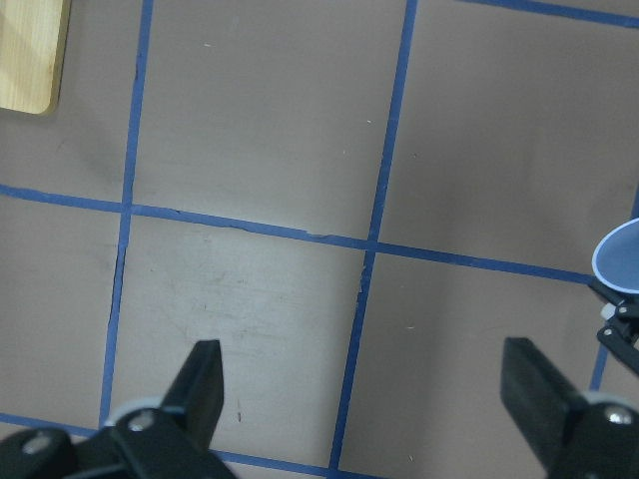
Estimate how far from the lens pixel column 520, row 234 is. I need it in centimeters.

44.1

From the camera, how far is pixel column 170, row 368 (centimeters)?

46.7

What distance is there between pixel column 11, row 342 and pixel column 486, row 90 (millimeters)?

525

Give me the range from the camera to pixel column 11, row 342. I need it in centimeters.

46.9

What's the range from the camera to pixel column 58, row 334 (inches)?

18.4

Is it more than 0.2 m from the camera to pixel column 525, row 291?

Yes

